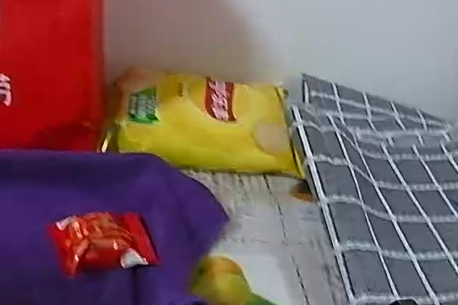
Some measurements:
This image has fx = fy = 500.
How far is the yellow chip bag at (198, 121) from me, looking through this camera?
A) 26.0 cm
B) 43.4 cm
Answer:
B
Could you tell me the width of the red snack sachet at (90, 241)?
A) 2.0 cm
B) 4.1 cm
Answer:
B
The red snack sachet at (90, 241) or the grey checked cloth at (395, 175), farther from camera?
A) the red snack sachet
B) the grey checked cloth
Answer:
B
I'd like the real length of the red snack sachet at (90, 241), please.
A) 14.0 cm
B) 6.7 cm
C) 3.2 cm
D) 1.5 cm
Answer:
B
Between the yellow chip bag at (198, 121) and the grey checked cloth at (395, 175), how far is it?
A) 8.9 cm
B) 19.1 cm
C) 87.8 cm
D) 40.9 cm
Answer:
B
